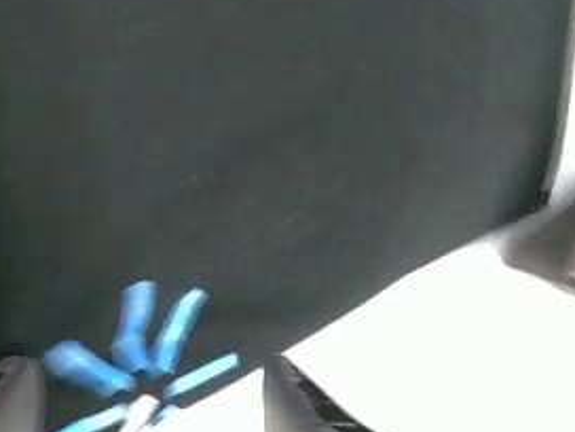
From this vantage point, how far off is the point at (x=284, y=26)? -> 0.20 meters
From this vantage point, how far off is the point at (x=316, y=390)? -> 0.13 meters
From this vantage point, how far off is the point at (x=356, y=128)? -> 0.24 meters
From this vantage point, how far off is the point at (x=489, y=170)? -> 0.31 meters
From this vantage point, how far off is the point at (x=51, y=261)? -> 0.15 meters
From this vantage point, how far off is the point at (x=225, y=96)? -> 0.19 meters
